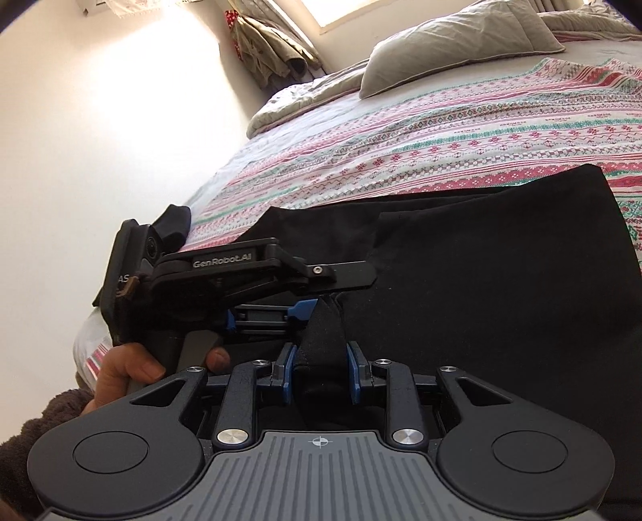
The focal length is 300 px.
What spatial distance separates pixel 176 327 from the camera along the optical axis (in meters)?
0.183

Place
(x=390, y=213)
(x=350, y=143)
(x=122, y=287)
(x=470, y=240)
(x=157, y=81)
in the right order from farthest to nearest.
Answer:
(x=157, y=81) → (x=350, y=143) → (x=390, y=213) → (x=470, y=240) → (x=122, y=287)

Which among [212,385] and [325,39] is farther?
[325,39]

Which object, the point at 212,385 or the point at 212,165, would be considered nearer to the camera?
the point at 212,385

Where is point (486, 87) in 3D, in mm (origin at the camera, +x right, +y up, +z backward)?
(322, 372, -436)

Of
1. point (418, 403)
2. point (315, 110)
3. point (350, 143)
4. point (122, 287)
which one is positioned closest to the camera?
point (418, 403)

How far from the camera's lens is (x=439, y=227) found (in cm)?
23.8

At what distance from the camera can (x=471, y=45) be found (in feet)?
1.783

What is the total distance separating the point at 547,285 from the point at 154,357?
0.266m

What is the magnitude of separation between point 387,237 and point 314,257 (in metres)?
0.082

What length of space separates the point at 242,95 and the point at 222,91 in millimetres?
197

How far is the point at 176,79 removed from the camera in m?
1.567

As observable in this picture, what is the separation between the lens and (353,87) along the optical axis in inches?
39.07

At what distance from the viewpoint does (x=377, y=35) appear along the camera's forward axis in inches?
69.26

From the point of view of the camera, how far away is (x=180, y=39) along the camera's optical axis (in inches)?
60.73

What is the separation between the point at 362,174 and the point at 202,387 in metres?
0.382

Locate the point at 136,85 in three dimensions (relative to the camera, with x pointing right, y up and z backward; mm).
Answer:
(-1182, 1215, -1333)

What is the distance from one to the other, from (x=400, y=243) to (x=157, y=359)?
21.3 cm

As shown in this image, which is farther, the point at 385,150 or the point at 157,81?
the point at 157,81

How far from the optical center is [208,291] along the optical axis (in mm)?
160

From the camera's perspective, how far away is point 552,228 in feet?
0.574

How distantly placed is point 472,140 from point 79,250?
5.270 ft

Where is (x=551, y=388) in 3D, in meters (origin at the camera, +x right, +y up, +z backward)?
(0.122, -0.060, -0.118)
